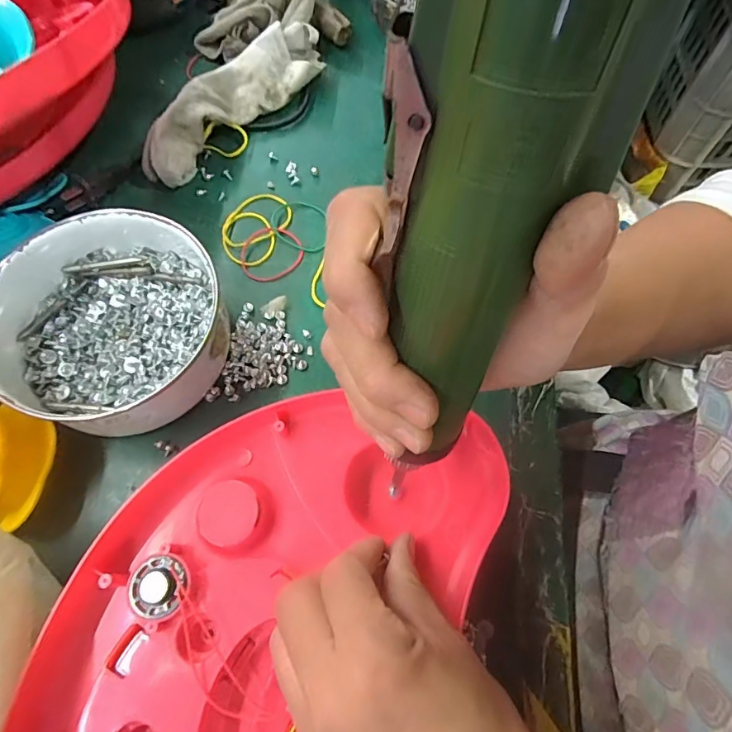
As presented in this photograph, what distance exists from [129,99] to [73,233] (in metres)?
0.173

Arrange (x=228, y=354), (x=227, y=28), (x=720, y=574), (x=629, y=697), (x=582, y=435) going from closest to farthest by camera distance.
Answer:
(x=720, y=574)
(x=629, y=697)
(x=228, y=354)
(x=582, y=435)
(x=227, y=28)

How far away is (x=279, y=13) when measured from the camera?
44.2 cm

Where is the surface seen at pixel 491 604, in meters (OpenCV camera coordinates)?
(0.072, 0.137, 0.271)

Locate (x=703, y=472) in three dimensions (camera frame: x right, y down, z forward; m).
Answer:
(0.139, 0.044, 0.195)

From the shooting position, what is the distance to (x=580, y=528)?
304 millimetres

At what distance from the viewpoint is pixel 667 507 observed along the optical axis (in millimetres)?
238

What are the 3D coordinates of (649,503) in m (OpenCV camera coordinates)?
(0.150, 0.073, 0.250)

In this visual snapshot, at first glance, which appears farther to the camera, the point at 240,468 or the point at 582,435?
the point at 582,435

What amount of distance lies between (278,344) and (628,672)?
26.8cm

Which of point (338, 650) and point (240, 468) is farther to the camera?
point (240, 468)

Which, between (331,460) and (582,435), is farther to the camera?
(582,435)

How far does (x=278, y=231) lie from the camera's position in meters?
0.371

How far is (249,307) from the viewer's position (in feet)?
1.127

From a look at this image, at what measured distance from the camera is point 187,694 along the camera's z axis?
9.24 inches

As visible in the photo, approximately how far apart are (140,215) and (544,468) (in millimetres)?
309

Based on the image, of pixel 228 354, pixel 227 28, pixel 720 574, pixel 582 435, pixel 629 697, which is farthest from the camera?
pixel 227 28

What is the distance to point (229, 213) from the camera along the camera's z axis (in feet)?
1.252

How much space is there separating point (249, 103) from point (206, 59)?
3.43 inches

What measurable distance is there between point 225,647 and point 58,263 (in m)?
0.269

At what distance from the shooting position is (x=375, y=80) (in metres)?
0.445

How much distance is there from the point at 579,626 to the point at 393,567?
0.133 meters

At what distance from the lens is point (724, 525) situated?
0.171 metres
